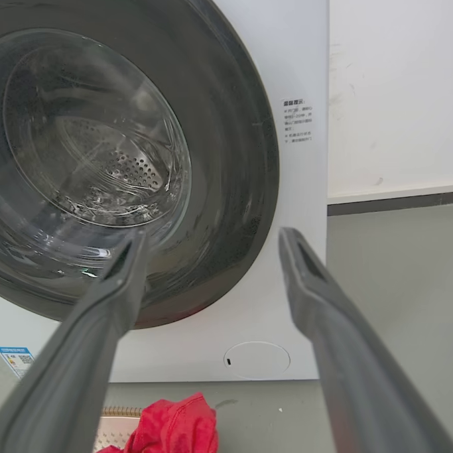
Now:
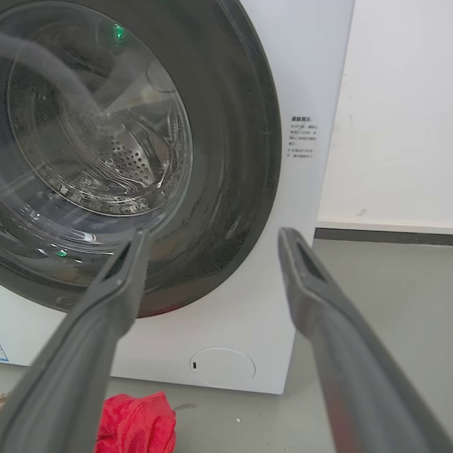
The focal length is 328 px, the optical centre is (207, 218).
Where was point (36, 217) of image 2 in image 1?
[50, 240]
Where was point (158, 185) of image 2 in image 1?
[166, 188]
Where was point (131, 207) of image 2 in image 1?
[145, 215]
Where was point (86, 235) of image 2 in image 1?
[101, 251]
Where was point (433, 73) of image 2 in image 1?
[431, 26]
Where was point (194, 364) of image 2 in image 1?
[227, 360]
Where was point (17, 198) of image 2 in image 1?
[30, 225]
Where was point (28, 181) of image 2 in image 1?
[38, 206]
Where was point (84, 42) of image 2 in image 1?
[66, 63]
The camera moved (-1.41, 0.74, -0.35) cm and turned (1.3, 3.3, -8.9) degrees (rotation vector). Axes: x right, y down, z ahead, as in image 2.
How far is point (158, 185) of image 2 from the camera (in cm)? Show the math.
Match in image 1: (166, 188)
Lens distortion: small
Corrected for the turn = (166, 188) rotated by (-1.3, -3.3, 8.9) degrees = (151, 188)
Shift in x = 151 - 158 = -7 px, too small to triangulate
Depth ≈ 45.9 cm
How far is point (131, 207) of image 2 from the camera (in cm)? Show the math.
Match in image 1: (145, 215)
Lens distortion: small
Corrected for the turn = (145, 215) rotated by (-1.3, -3.3, 8.9) degrees = (126, 211)
Shift in x = 126 - 131 = -5 px, too small to triangulate
Depth ≈ 47.8 cm
